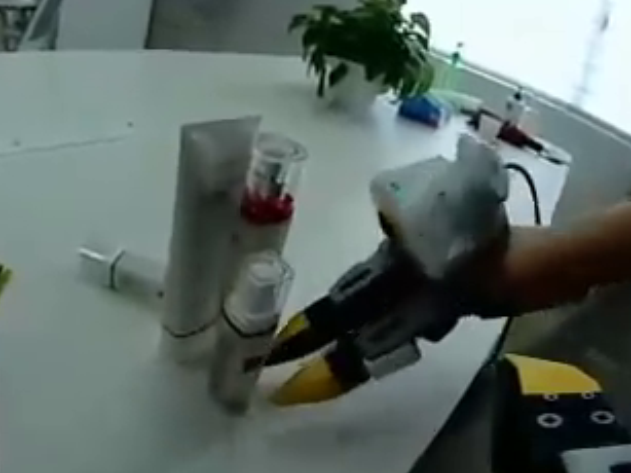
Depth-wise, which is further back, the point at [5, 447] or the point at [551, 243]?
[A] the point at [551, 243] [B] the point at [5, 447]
A

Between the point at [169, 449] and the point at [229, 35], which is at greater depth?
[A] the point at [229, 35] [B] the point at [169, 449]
A

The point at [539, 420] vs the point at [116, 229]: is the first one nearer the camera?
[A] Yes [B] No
A

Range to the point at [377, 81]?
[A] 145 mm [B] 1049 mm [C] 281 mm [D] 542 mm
B

